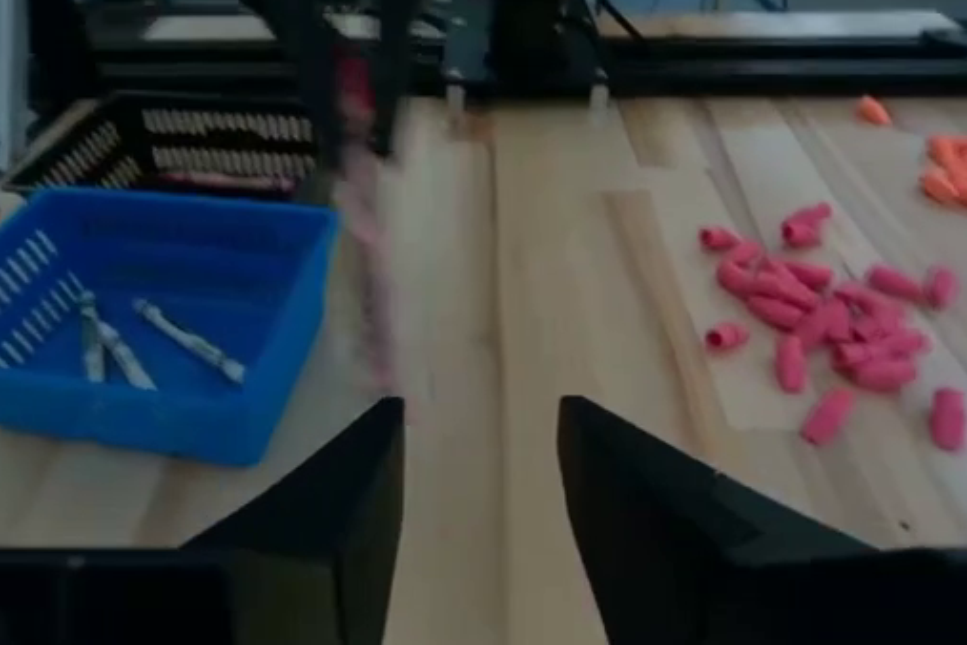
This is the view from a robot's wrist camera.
Which side should I shove the red-pink crayon seen at (x=826, y=418) from, right or left, so it slides out of the frame across the closer side edge?
(A) right
(B) left
-> B
If the gripper and the pink crayon seen at (x=948, y=416) were listed in the camera's left-to-right order, would the pink crayon seen at (x=948, y=416) come last?
(A) no
(B) yes
-> B
I want a half-size crop that includes the red-pink crayon seen at (x=826, y=418). Which half do I discard, right or left?
(A) left
(B) right
-> A
